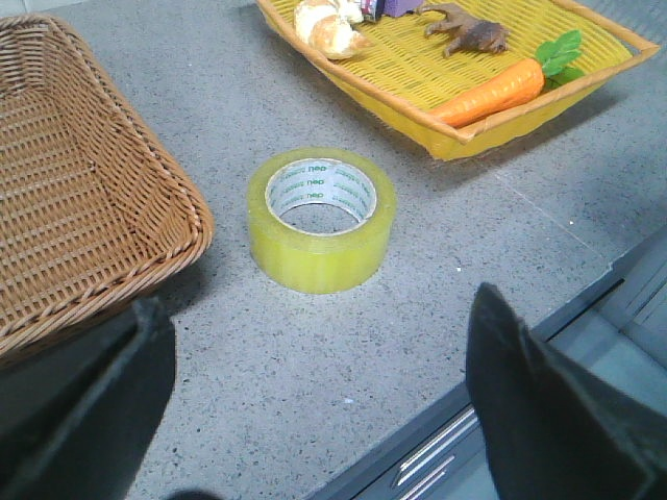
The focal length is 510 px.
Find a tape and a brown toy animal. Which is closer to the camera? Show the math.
Tape: pixel (311, 263), depth ≈ 34.5 cm
Brown toy animal: pixel (483, 35), depth ≈ 58.1 cm
Depths: 34.5 < 58.1
Closer to the camera: tape
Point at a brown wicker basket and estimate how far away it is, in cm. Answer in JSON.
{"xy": [105, 218], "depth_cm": 38.7}
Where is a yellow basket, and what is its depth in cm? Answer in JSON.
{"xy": [401, 77], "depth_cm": 55.6}
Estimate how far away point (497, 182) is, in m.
0.466
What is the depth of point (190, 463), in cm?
29.0
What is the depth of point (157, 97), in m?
0.519
